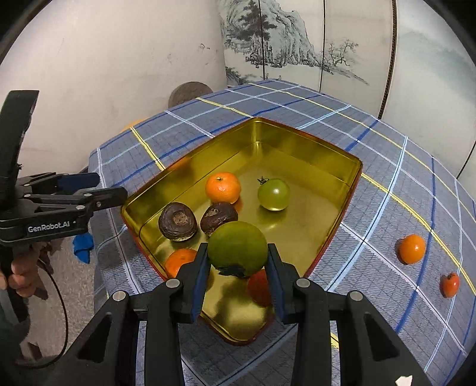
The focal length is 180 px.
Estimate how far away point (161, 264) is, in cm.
17.3
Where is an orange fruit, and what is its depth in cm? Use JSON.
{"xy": [223, 186], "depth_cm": 19.6}
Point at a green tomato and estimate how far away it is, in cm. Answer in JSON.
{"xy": [275, 192], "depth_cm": 18.6}
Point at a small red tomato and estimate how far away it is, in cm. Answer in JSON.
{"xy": [258, 290], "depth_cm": 13.0}
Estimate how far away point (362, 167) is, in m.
0.175
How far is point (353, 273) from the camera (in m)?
0.149
